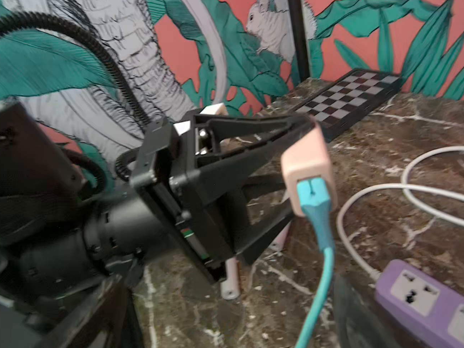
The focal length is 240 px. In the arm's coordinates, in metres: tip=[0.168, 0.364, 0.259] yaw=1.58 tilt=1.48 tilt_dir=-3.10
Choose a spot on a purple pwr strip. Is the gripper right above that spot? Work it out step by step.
Purple pwr strip: pixel (444, 300)
Spot straight below the gripper: below the image
Error right in the image: about 0.163 m
Error up in the image: about 0.080 m
Image right, in the arm's axes = (cos(yaw), sin(yaw)) = (cos(1.58), sin(1.58)) = (-0.009, 1.000)
Image up, in the arm's axes = (-sin(yaw), cos(yaw)) = (-1.000, -0.009)
Move = error right * image right + error up * image up = 0.163 * (-0.009, 1.000) + 0.080 * (-1.000, -0.009) = (-0.081, 0.162) m
Goal = tip + move = (0.168, 0.364) + (-0.081, 0.162) = (0.087, 0.526) m
Distance to move = sqrt((-0.081)^2 + 0.162^2) = 0.181 m
Lined up (within 0.02 m)? 0.181 >= 0.02, so no
